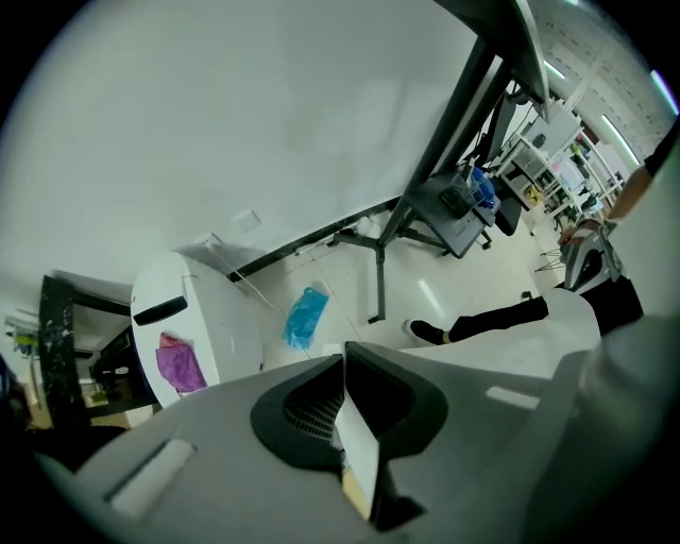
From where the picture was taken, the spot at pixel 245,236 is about 25.3 inches away.
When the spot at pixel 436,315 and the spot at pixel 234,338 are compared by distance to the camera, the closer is the spot at pixel 234,338.
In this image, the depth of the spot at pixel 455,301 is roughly 38.1 inches.
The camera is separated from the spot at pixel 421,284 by 38.8 inches.
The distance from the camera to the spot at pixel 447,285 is 39.5 inches.
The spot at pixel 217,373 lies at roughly 13.5 inches from the camera.
